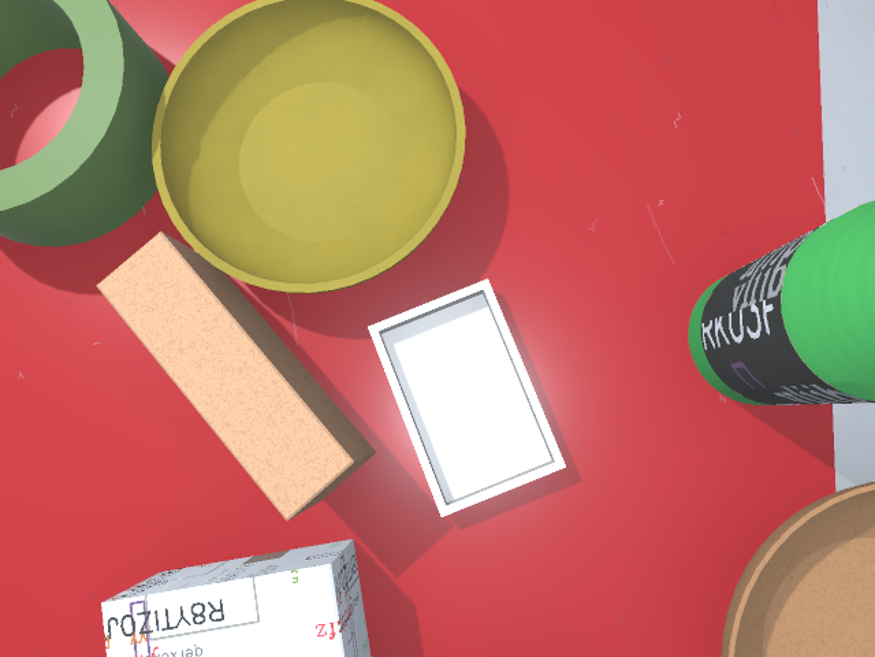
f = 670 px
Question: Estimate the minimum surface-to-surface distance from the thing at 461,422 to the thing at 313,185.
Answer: About 0.018 metres.

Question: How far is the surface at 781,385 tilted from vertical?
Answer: About 0°.

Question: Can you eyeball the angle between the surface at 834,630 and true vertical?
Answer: About 90°.

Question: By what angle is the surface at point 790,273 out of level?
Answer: About 90°.

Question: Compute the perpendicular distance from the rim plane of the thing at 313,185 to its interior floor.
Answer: About 0.025 metres.

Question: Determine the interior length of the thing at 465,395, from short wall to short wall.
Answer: About 0.072 metres.

